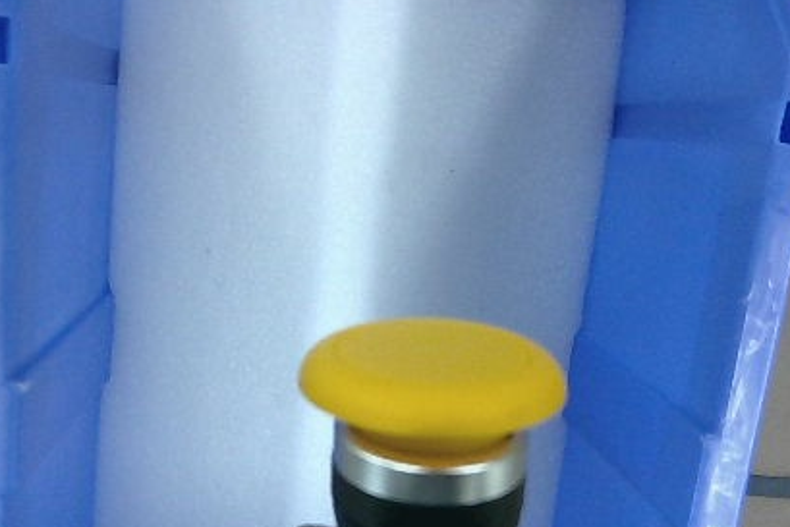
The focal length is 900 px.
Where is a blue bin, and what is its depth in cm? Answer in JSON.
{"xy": [727, 62], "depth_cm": 24.6}
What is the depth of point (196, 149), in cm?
31.4
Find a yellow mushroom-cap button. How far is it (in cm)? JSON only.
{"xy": [422, 387], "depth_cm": 13.6}
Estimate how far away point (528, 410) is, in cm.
13.9
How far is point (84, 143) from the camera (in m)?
0.269
